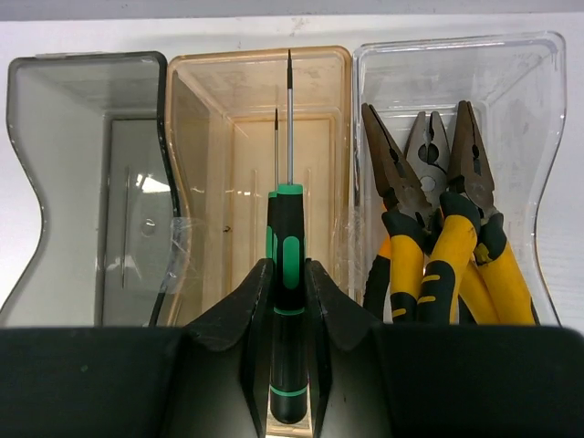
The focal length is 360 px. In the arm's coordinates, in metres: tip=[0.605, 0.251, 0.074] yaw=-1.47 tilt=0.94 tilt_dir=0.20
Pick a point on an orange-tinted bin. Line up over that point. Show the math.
Orange-tinted bin: at (319, 91)
Going straight down, the gripper lands at: (288, 267)
Error right in the picture ≈ 0.012 m
Error up in the picture ≈ 0.087 m
Picture right, in the arm's axes = (cos(yaw), sin(yaw)) = (cos(-1.47), sin(-1.47)) = (0.101, -0.995)
Picture up, in the arm's axes = (-sin(yaw), cos(yaw)) = (0.995, 0.101)
Move = error right × picture right + error up × picture up = 0.012 × (0.101, -0.995) + 0.087 × (0.995, 0.101) = (0.088, -0.003) m
New position = tip + move = (0.605, 0.251) + (0.088, -0.003) = (0.693, 0.248) m
Length of the move = √(0.088² + (-0.003)²) = 0.088 m
Lined up before the move (within 0.02 m)? 0.088 ≥ 0.02, so no
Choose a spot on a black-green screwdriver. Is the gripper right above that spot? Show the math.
Black-green screwdriver: at (289, 233)
Going straight down, the gripper lands at: (288, 267)
Error right in the picture ≈ 0.002 m
Error up in the picture ≈ 0.014 m
Picture right, in the arm's axes = (cos(yaw), sin(yaw)) = (cos(-1.47), sin(-1.47)) = (0.101, -0.995)
Picture up, in the arm's axes = (-sin(yaw), cos(yaw)) = (0.995, 0.101)
Move = error right × picture right + error up × picture up = 0.002 × (0.101, -0.995) + 0.014 × (0.995, 0.101) = (0.014, -0.001) m
New position = tip + move = (0.605, 0.251) + (0.014, -0.001) = (0.619, 0.250) m
Length of the move = √(0.014² + (-0.001)²) = 0.014 m
Lined up (within 0.02 m)? 0.014 < 0.02, so yes
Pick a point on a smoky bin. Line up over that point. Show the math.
Smoky bin: at (82, 137)
Going straight down, the gripper lands at: (288, 267)
Error right in the picture ≈ -0.131 m
Error up in the picture ≈ 0.075 m
Picture right, in the arm's axes = (cos(yaw), sin(yaw)) = (cos(-1.47), sin(-1.47)) = (0.101, -0.995)
Picture up, in the arm's axes = (-sin(yaw), cos(yaw)) = (0.995, 0.101)
Move = error right × picture right + error up × picture up = -0.131 × (0.101, -0.995) + 0.075 × (0.995, 0.101) = (0.061, 0.138) m
New position = tip + move = (0.605, 0.251) + (0.061, 0.138) = (0.666, 0.389) m
Length of the move = √(0.061² + 0.138²) = 0.151 m
Lined up before the move (within 0.02 m)? 0.151 ≥ 0.02, so no
